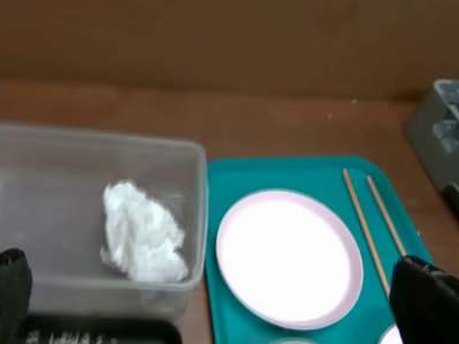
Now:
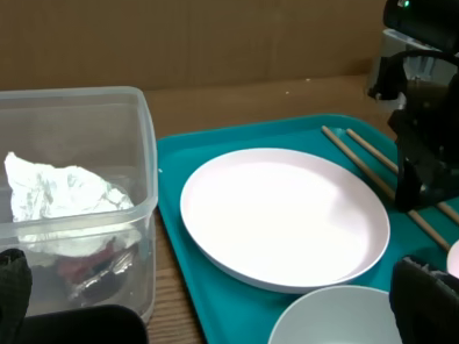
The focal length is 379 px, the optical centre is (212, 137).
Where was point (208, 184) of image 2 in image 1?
[242, 221]
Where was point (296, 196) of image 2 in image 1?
[304, 241]
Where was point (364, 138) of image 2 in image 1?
[378, 189]
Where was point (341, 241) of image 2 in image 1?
[324, 289]
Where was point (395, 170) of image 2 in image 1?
[390, 230]
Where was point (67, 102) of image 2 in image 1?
[149, 150]
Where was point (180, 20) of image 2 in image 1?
[249, 41]
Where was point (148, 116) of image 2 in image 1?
[205, 186]
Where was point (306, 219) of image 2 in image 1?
[305, 263]
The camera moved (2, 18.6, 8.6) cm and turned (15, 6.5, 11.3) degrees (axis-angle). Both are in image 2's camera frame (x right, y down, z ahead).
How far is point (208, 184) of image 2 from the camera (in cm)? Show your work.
Same point in image 1: (242, 221)
Lens distortion: small
With the camera's turn undone = (242, 221) rotated by (-15, -6.5, -11.3) degrees = (228, 329)
Shift in y = 329 − 184 = 145 px
Pixels from centre = 329 − 137 = 192 px
Depth = (focal length × move down − pixels from centre × move ahead) ÷ shift = (379 × 18.6 − 192 × 8.6) ÷ 145 = (7049.4 − 1651.2) ÷ 145 = 5398.2 ÷ 145 = 37.2 cm
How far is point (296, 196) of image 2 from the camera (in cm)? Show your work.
Same point in image 1: (304, 241)
Lens distortion: small
With the camera's turn undone = (304, 241) rotated by (-15, -6.5, -11.3) degrees = (297, 335)
Shift in y = 335 − 196 = 139 px
Pixels from centre = 335 − 137 = 198 px
Depth = (focal length × move down − pixels from centre × move ahead) ÷ shift = (379 × 18.6 − 198 × 8.6) ÷ 139 = (7049.4 − 1702.8) ÷ 139 = 5346.6 ÷ 139 = 38.5 cm
